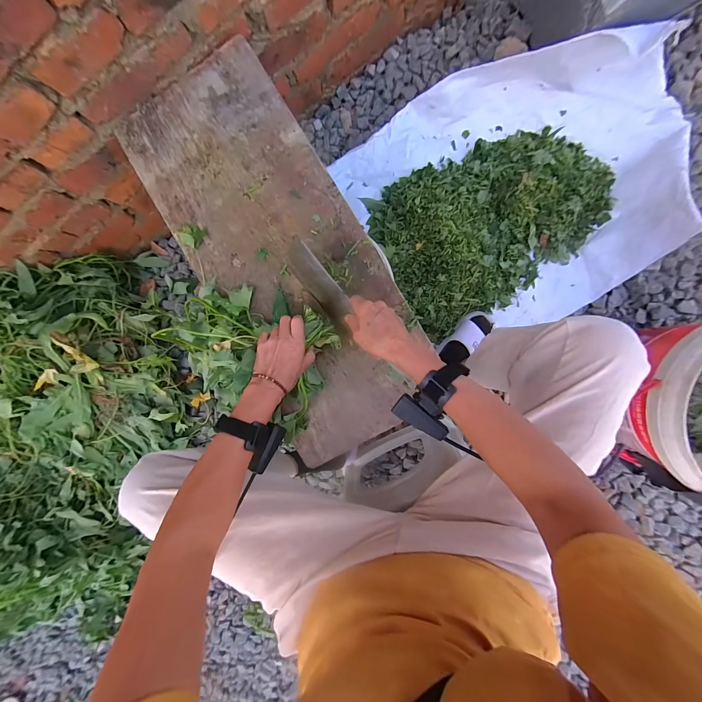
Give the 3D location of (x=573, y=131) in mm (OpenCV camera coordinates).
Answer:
(532, -524, 709)

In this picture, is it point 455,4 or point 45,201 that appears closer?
point 45,201

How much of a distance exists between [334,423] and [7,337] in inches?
31.76

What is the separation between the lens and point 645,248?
25.66 inches

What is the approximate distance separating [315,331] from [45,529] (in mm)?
995

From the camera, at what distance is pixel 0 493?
84.9 centimetres

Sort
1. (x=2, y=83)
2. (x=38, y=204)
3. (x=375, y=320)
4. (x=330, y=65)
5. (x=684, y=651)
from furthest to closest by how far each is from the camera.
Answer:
1. (x=330, y=65)
2. (x=38, y=204)
3. (x=2, y=83)
4. (x=375, y=320)
5. (x=684, y=651)

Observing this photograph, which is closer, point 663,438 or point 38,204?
point 663,438

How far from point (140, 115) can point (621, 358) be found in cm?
86.5

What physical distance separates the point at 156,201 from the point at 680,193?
1.027 meters

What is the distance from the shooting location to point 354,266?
503 millimetres

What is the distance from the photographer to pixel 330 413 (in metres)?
0.523

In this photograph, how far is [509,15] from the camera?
0.719 m

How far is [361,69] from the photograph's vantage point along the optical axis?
77.6cm

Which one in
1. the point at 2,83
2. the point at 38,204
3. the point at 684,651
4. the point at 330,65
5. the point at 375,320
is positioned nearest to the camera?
the point at 684,651

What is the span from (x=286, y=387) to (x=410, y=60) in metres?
0.903

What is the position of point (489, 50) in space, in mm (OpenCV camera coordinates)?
(349, -754, 745)

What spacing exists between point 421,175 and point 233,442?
29.15 inches

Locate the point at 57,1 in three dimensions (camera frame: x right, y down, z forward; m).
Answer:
(-0.395, -0.471, 0.400)

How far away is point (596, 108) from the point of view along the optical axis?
0.691 m

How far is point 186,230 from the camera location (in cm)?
54.1

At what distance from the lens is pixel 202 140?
0.540 metres

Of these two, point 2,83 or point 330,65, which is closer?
point 2,83
